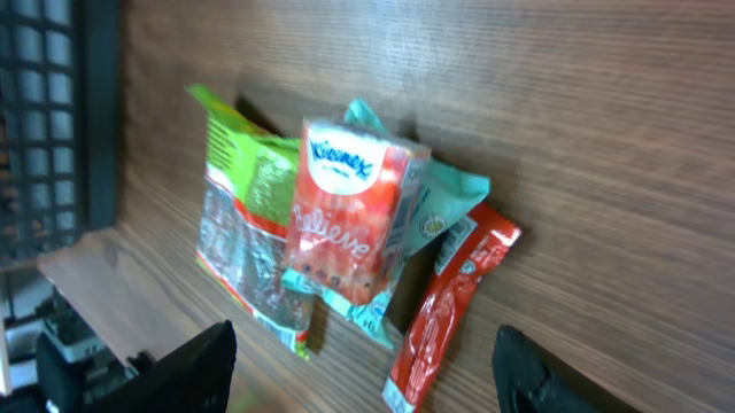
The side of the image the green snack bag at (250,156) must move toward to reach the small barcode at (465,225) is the right.
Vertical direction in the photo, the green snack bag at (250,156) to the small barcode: down.
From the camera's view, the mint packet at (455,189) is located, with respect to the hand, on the right.
